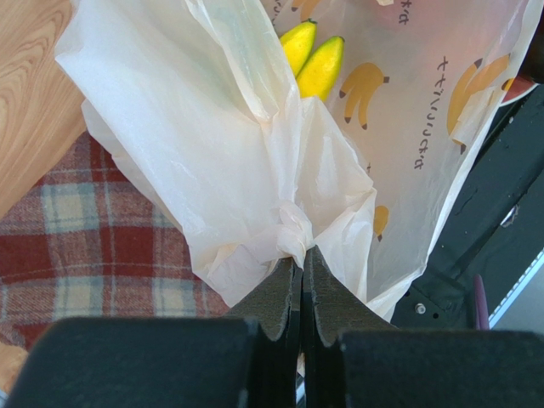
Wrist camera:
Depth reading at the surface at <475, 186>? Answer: around 369 millimeters
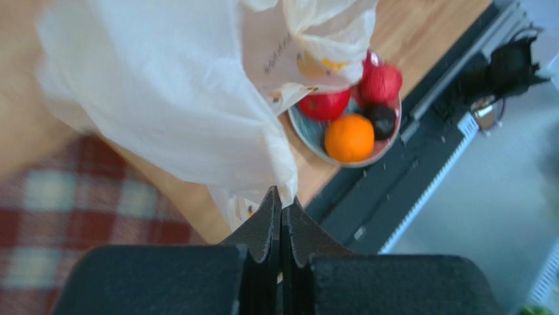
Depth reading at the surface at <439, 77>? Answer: around 585 millimeters
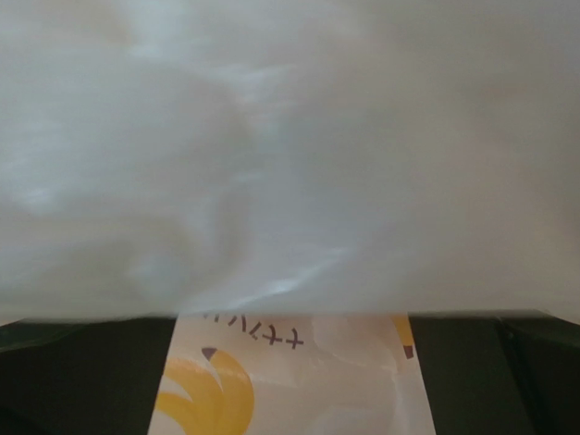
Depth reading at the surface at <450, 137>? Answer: around 173 millimeters
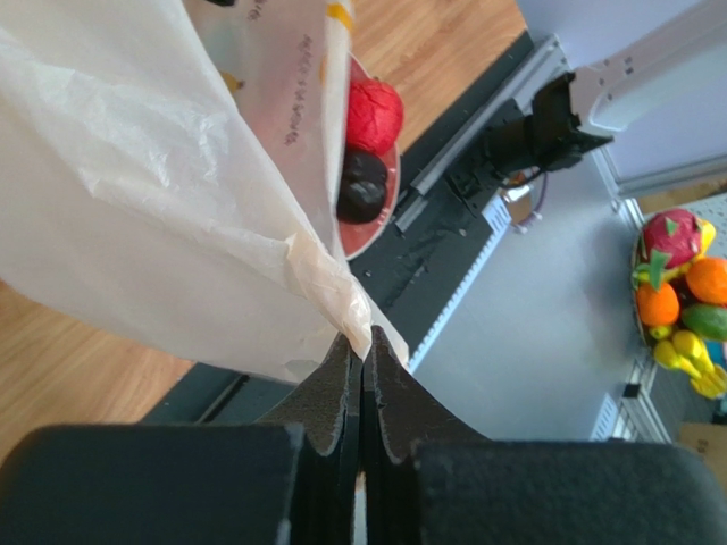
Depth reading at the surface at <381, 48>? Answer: around 524 millimeters
